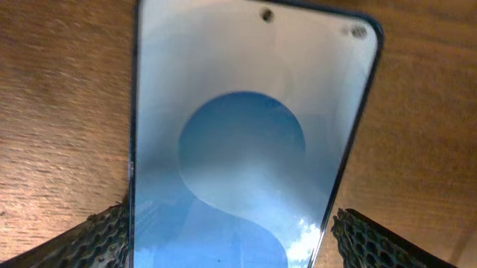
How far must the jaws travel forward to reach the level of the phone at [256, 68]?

0.4 inches.

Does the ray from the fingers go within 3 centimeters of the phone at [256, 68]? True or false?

False.

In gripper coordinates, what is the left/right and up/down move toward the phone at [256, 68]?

Right: 0.3 inches / up: 2.2 inches.

